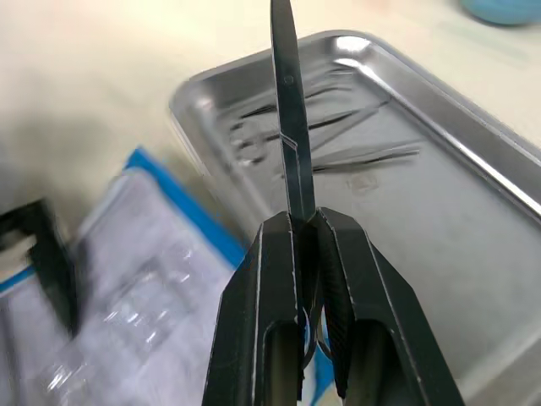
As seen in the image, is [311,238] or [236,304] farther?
[311,238]

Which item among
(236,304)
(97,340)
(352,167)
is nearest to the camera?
(236,304)

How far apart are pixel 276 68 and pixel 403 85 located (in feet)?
0.845

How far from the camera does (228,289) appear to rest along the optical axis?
66 mm

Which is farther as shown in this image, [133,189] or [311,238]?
[133,189]

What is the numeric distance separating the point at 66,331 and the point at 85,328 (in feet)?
0.043

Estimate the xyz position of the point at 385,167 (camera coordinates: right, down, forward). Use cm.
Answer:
(9.7, -2.8, 27.9)

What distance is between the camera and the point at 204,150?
0.887 ft

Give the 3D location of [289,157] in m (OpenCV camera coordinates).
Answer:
(0.006, -0.013, 0.097)

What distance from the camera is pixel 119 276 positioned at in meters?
0.204

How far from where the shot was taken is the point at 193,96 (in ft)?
0.977

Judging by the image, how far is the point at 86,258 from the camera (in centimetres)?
21.2

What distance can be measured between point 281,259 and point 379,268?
2.0 centimetres

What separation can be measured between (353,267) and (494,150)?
25.1 cm

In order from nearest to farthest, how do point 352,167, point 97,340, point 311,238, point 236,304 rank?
point 236,304 < point 311,238 < point 97,340 < point 352,167

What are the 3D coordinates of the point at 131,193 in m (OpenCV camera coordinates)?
(-0.095, -0.005, 0.226)

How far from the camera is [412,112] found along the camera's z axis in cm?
30.7

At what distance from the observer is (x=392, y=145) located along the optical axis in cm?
29.3

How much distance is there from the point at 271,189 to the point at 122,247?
0.379ft

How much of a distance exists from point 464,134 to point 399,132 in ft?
0.175

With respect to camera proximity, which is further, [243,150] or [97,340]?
[243,150]

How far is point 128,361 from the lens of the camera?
181mm

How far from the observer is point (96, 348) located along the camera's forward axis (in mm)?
190
